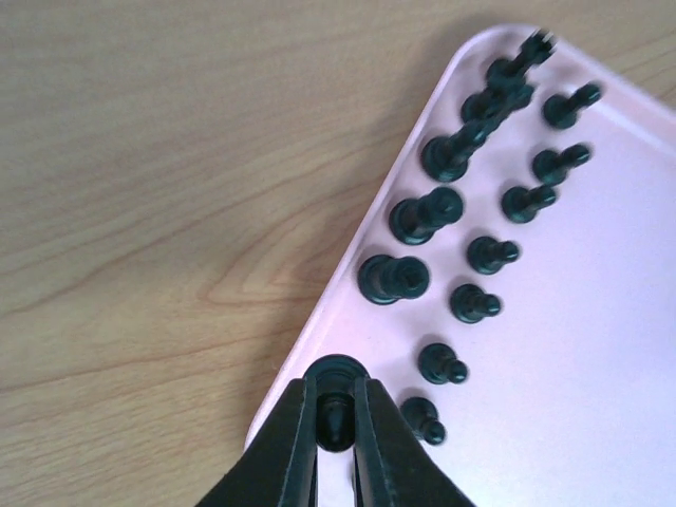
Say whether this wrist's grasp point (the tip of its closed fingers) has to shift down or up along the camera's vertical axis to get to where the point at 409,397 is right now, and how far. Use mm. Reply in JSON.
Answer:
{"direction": "down", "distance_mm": 20}

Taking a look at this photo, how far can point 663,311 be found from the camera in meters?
0.178

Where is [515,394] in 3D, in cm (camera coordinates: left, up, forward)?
(-7.3, -5.6, 16.6)

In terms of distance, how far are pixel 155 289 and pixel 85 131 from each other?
66 millimetres

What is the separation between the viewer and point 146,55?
0.161 metres

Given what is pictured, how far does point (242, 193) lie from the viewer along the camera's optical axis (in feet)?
0.529

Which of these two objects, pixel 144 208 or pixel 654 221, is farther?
pixel 654 221

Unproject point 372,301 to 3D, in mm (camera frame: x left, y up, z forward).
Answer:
(-15, -17, 157)

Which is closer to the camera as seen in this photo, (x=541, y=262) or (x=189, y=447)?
(x=189, y=447)

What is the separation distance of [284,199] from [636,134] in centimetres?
15.9

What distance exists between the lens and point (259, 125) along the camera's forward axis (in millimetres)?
164

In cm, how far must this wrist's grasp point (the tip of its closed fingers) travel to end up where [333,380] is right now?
0.6

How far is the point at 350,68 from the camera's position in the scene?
0.562ft

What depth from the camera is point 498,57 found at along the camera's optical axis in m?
0.172

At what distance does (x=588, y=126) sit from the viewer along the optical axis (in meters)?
0.180

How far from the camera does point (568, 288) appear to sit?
0.173 meters

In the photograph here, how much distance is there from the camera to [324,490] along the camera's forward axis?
0.151 metres

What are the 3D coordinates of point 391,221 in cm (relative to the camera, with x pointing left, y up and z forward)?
(-2.2, 1.3, 16.0)

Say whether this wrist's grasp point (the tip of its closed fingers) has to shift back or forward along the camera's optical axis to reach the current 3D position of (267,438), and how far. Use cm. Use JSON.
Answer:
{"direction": "back", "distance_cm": 3.1}

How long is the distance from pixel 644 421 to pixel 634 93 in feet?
0.454

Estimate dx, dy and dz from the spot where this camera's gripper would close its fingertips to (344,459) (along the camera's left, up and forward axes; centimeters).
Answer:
(-0.3, -4.2, 5.9)

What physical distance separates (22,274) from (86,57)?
8.5 cm

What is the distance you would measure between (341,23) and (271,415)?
0.161m

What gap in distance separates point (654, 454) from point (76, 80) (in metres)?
0.278
